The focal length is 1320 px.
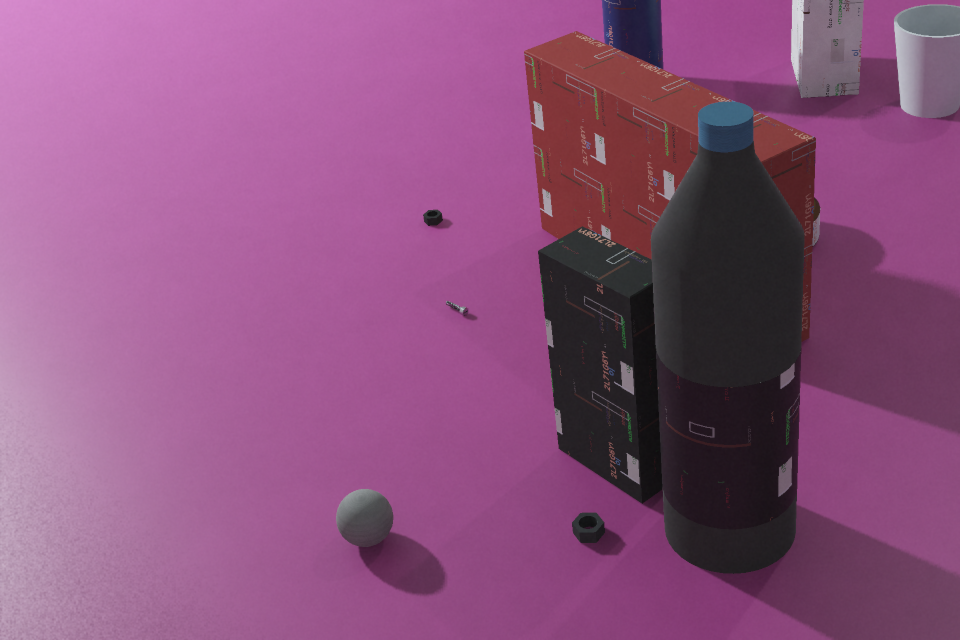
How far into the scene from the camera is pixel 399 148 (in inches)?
56.02

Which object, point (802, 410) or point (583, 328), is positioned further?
point (802, 410)

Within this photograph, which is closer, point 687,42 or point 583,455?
point 583,455

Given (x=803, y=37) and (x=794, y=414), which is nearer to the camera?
(x=794, y=414)

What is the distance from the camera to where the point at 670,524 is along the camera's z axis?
2.892 ft

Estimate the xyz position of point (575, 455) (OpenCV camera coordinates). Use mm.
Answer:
(70, 100, 973)

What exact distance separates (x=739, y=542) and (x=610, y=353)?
0.483 ft

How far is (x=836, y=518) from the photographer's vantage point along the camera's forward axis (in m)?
0.90

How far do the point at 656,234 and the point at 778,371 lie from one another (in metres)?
0.11

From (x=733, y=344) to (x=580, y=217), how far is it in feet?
1.43

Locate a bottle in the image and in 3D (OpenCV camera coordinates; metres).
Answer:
(728,352), at (0.144, 0.019, 0.765)

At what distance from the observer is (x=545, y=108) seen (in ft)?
3.80

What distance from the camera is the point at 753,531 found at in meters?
0.85

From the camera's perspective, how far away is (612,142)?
1088mm

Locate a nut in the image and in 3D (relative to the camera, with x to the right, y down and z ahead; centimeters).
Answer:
(433, 217), at (-4.5, -9.9, 127.6)

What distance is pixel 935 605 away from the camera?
826 mm

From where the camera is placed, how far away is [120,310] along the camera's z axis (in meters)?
1.22

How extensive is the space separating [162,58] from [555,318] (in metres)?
0.98

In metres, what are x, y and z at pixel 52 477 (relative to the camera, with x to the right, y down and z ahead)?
(-0.332, 0.122, 1.030)
